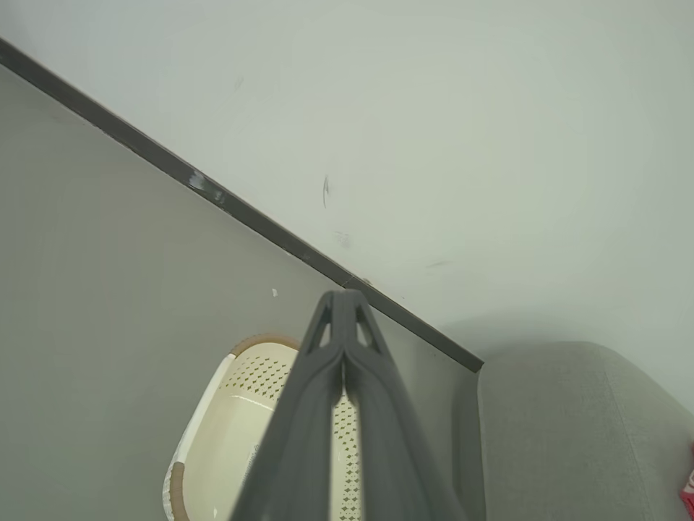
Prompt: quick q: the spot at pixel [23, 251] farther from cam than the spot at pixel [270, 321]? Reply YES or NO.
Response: NO

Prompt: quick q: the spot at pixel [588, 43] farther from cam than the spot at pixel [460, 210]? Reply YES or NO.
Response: NO

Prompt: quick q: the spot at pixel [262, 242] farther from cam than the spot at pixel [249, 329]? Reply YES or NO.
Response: YES

